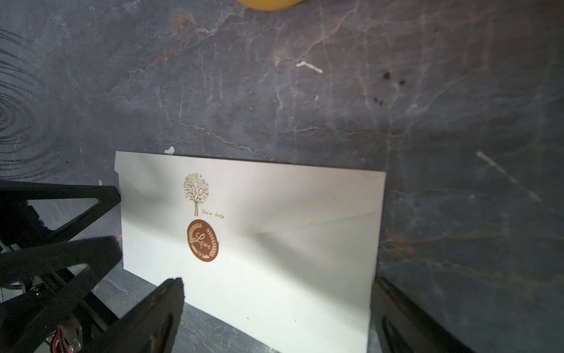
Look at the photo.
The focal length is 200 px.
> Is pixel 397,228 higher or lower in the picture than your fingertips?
Higher.
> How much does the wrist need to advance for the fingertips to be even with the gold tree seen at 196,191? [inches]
2.4 in.
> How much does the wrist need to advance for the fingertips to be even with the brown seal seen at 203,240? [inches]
1.9 in.
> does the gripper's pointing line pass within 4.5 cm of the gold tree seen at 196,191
No.
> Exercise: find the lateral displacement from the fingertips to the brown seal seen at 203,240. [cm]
Left 5.5 cm.
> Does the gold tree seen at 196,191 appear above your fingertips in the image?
Yes.
